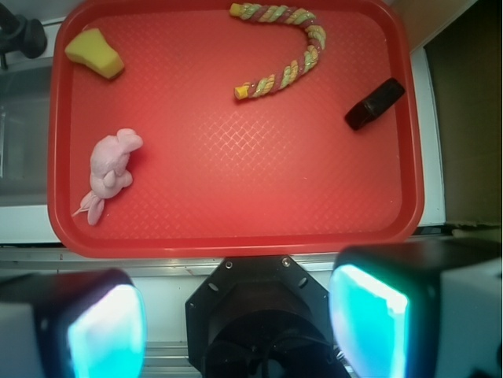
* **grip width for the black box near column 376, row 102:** 0.024 meters
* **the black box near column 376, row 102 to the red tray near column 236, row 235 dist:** 0.196 meters
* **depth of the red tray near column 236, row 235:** 0.277 meters
